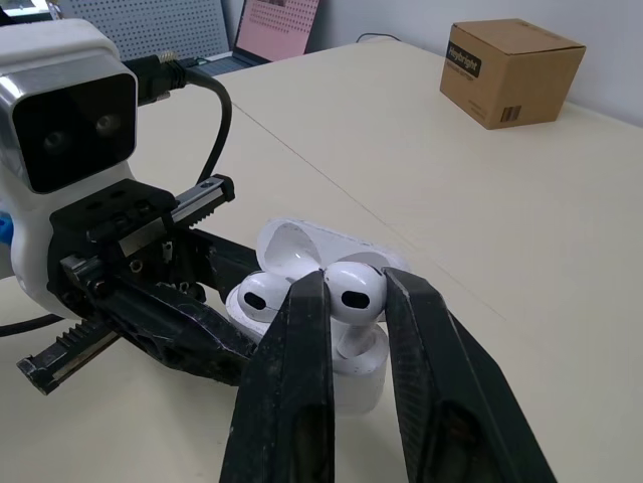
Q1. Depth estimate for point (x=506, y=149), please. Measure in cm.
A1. approximately 46.4 centimetres

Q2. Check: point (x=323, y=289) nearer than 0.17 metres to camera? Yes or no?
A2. yes

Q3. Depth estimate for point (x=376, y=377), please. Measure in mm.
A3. approximately 111 millimetres

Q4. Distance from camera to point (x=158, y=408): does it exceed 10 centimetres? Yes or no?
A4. yes

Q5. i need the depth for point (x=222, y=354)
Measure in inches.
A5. approximately 4.4 inches

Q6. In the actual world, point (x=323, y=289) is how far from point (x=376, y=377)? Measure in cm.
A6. approximately 4.1 centimetres

